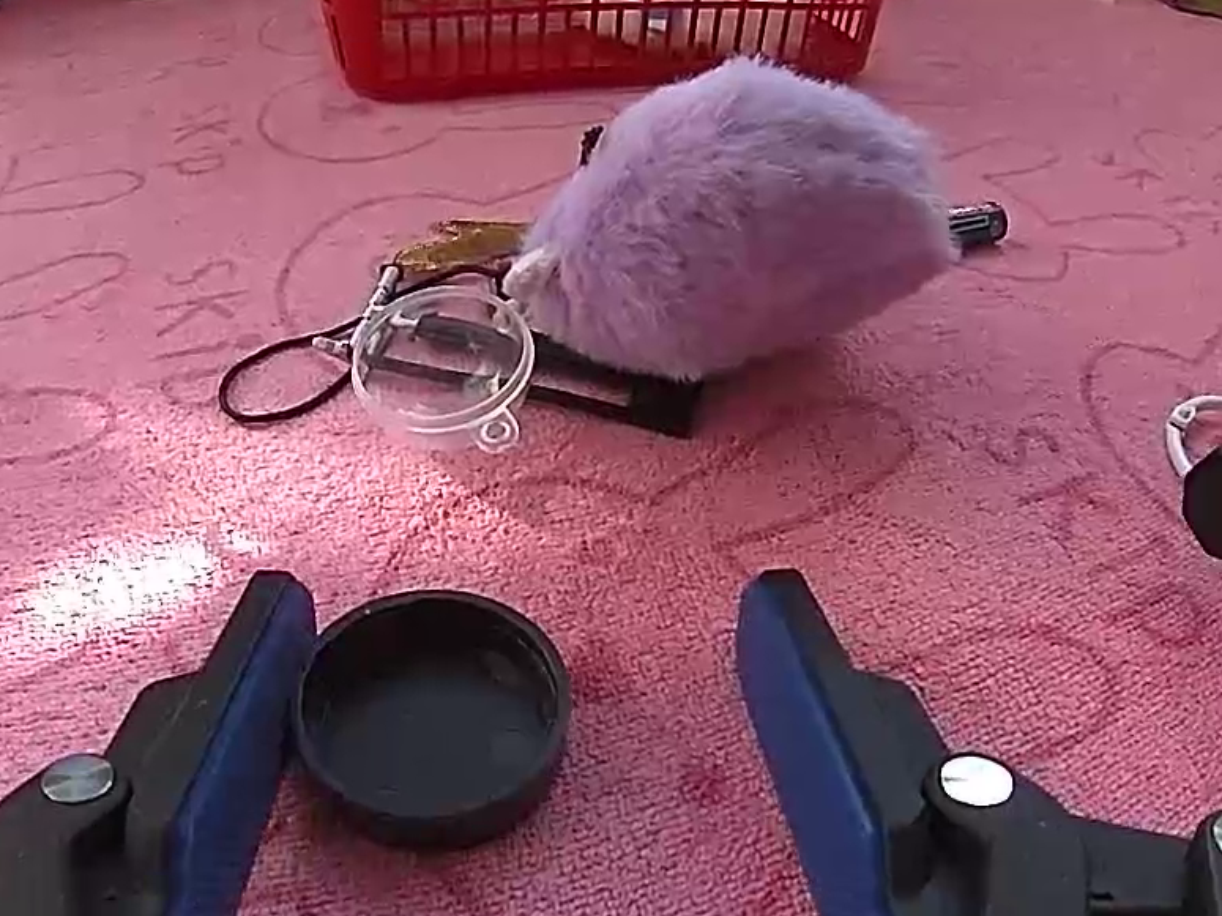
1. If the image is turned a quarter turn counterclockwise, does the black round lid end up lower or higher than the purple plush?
lower
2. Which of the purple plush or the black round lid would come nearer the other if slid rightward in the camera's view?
the black round lid
